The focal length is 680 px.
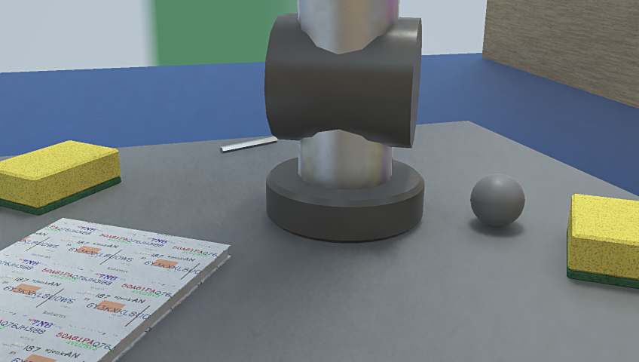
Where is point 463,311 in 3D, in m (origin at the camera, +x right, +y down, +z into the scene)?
(0.090, 0.081, 0.423)

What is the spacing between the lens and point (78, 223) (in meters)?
0.52

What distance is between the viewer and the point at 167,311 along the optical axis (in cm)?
41.6

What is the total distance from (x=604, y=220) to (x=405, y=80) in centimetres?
17.2

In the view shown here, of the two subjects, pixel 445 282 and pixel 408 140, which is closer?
pixel 445 282

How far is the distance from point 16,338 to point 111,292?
0.211 ft

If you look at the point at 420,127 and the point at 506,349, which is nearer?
the point at 506,349

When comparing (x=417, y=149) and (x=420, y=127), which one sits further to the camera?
(x=420, y=127)

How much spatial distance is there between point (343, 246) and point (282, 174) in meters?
0.09

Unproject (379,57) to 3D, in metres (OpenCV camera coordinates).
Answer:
(0.043, -0.088, 0.487)

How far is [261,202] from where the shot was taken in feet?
1.97

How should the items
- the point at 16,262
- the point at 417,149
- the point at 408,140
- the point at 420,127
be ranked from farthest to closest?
the point at 420,127
the point at 417,149
the point at 408,140
the point at 16,262

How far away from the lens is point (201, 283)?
45.3 centimetres

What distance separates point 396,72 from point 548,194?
23.1 cm

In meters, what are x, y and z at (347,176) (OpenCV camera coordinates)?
(0.022, -0.004, 0.527)

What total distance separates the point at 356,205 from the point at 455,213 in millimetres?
116

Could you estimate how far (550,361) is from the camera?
37.3 centimetres

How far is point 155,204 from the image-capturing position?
0.59 m

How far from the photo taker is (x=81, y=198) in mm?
602

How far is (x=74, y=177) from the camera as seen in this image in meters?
0.59

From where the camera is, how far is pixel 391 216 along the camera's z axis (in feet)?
1.70

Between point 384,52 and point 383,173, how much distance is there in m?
0.10

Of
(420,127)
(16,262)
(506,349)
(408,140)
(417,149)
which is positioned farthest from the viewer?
(420,127)
